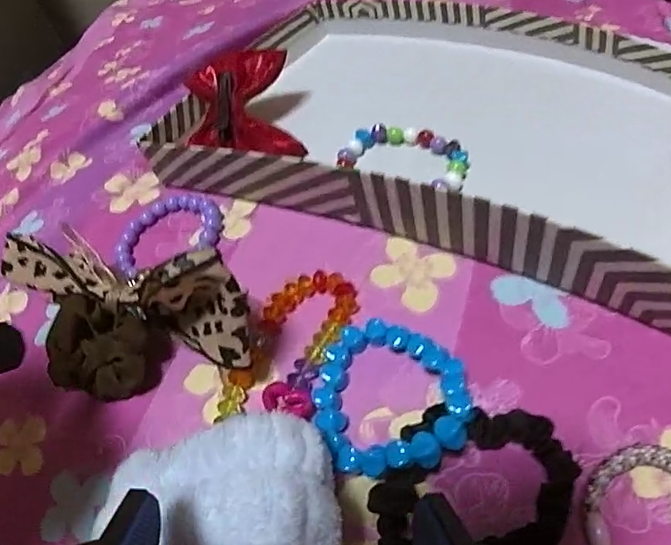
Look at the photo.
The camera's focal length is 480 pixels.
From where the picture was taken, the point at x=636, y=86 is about 10.9in away.
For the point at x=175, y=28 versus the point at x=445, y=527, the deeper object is the point at x=175, y=28.
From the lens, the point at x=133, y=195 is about 11.7in away.
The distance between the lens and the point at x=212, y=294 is 6.4in.
